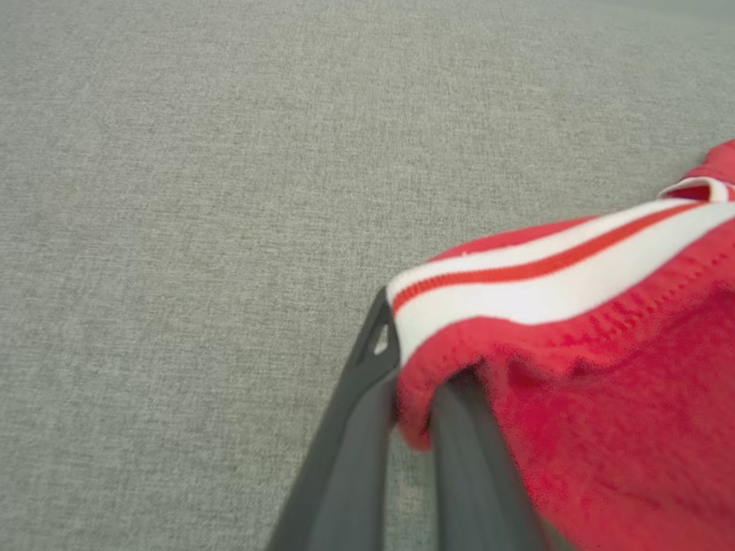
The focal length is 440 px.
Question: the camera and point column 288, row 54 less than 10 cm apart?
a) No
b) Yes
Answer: a

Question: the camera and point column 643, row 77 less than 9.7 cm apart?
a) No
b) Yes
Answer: a

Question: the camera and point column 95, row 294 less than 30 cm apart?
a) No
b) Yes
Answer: b

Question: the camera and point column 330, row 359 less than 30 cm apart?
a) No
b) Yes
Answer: b

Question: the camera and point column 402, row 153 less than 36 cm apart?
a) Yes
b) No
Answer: a

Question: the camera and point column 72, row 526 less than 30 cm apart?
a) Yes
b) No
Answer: a

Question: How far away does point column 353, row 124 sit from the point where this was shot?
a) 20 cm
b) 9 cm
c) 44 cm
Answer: a

